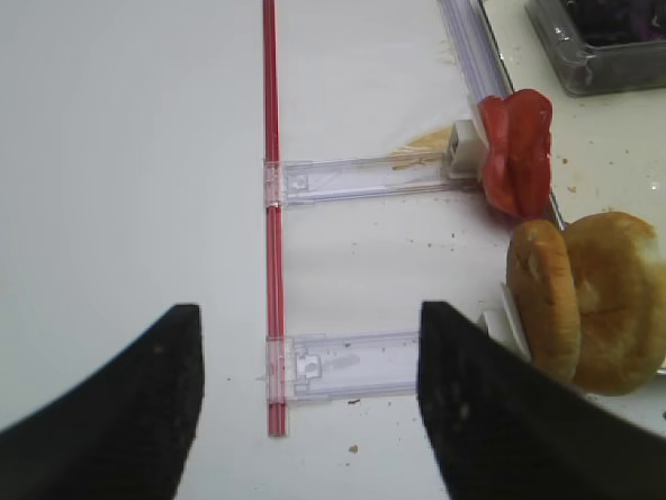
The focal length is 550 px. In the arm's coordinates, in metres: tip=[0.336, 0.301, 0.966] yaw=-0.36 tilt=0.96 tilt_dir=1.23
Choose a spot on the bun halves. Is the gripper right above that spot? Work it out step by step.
Bun halves: pixel (594, 303)
Where the gripper would land: (321, 485)
Offset right in the picture ≈ 0.139 m
Offset up in the picture ≈ 0.071 m
Picture right, in the arm's axes = (cos(yaw), sin(yaw)) = (cos(-0.36), sin(-0.36)) = (0.936, -0.352)
Picture up, in the arm's axes = (-sin(yaw), cos(yaw)) = (0.352, 0.936)
Move = offset right × picture right + offset up × picture up = 0.139 × (0.936, -0.352) + 0.071 × (0.352, 0.936) = (0.155, 0.018) m
Target = tip + move = (0.336, 0.301) + (0.155, 0.018) = (0.491, 0.319) m
Distance to move = √(0.155² + 0.018²) = 0.156 m
Lined up (within 0.02 m)? 0.156 ≥ 0.02, so no
